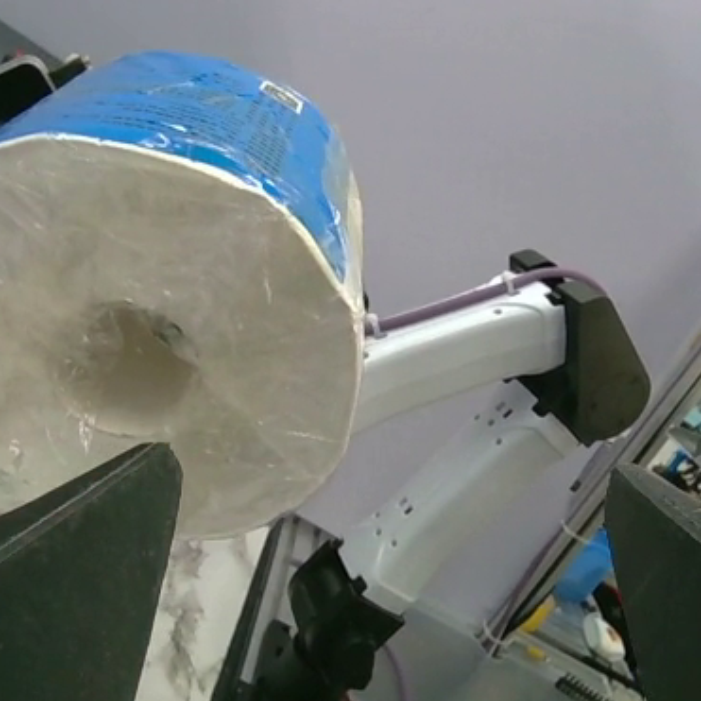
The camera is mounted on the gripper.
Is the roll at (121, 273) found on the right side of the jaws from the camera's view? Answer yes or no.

no

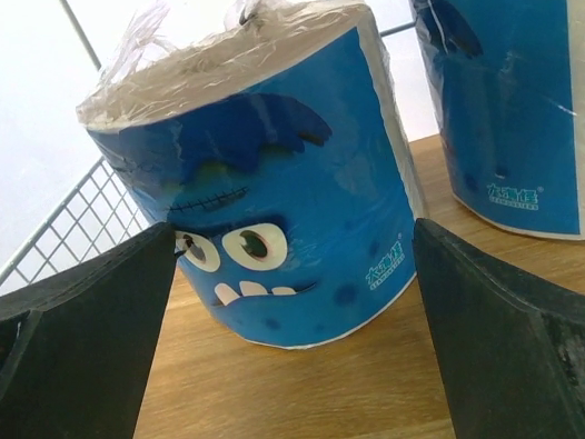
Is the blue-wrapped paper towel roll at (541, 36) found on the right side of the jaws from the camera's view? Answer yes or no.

yes

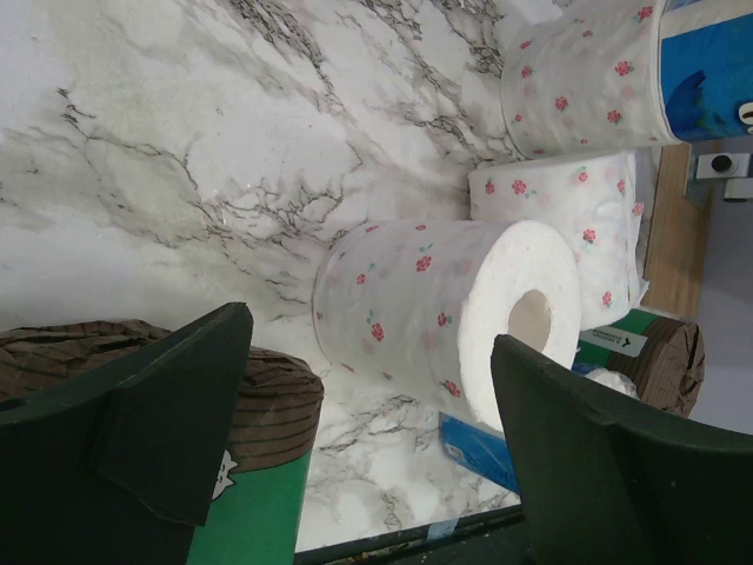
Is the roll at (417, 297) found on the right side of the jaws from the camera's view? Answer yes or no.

yes

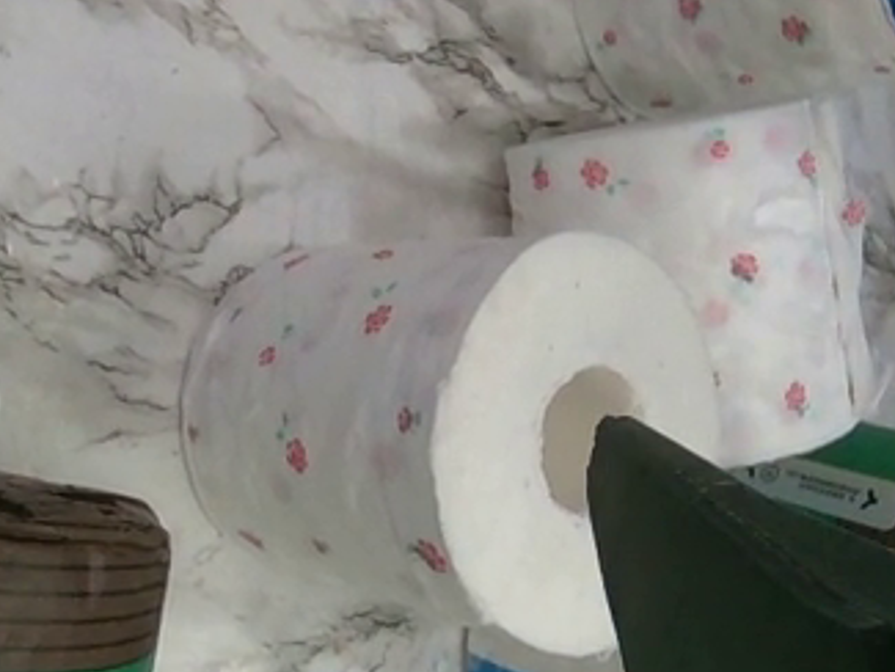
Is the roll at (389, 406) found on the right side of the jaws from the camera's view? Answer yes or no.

yes

